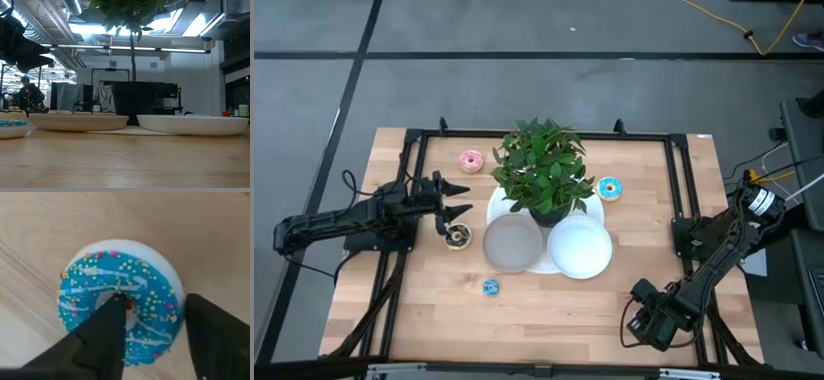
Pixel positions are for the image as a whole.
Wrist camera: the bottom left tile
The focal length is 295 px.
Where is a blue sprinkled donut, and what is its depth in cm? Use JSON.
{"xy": [116, 287], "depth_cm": 9.5}
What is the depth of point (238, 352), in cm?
6.0
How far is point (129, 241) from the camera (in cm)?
10.6
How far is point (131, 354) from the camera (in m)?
0.100
